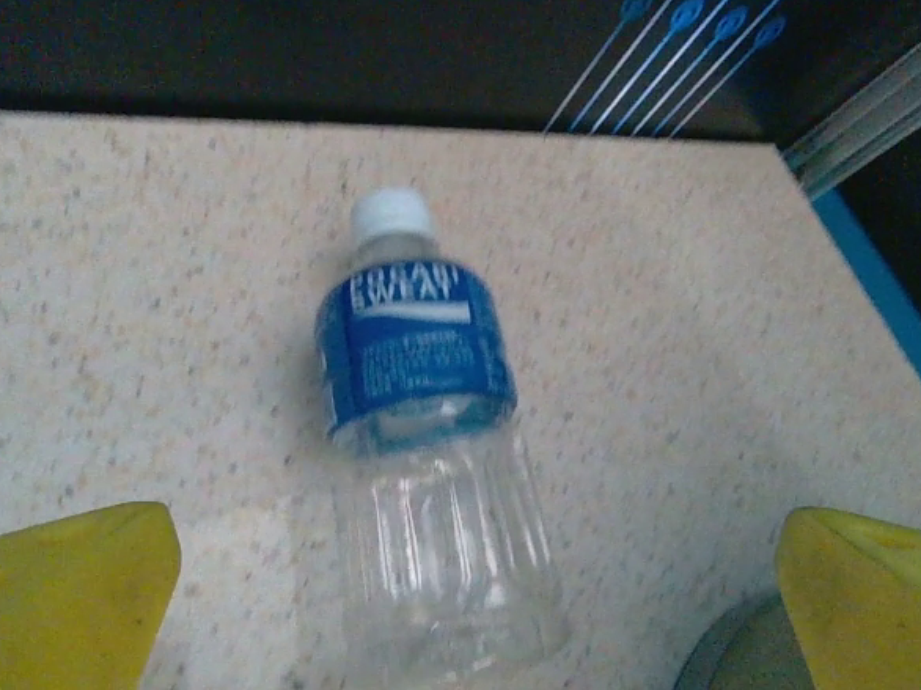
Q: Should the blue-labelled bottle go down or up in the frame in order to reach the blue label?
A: up
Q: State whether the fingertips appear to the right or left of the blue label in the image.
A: right
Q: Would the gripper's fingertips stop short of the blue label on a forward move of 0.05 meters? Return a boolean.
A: True
